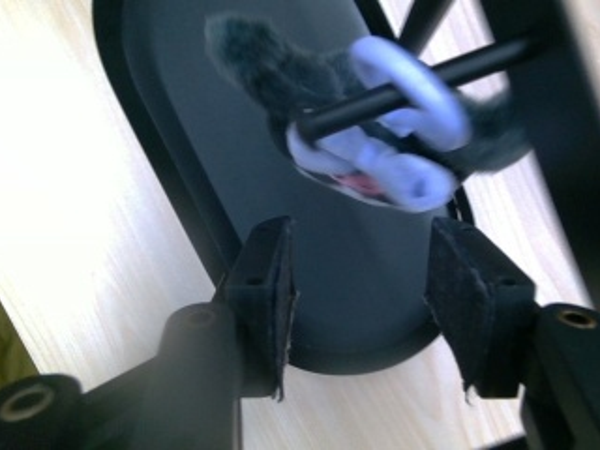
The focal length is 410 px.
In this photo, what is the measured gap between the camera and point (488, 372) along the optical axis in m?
0.072

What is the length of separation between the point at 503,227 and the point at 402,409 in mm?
140

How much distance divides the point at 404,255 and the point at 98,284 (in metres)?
0.206

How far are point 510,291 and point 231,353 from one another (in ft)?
0.154

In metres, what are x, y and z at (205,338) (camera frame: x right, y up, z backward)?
(-0.015, -0.018, -0.066)

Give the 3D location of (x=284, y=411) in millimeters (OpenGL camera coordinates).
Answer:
(-11, -130, -284)

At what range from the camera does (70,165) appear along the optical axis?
0.276 m

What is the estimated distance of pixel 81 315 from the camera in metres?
0.290

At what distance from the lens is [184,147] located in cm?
26.5

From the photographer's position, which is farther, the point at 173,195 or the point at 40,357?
the point at 40,357

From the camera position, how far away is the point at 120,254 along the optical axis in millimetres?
280

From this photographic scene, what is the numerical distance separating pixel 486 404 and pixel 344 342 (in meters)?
0.107

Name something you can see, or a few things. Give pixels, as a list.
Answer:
- toy (342, 104)

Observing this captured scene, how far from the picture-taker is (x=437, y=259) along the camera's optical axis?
95 mm

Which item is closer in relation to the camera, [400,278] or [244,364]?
[244,364]

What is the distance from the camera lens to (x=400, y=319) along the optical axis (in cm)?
26.2

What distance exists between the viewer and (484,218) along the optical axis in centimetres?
25.3
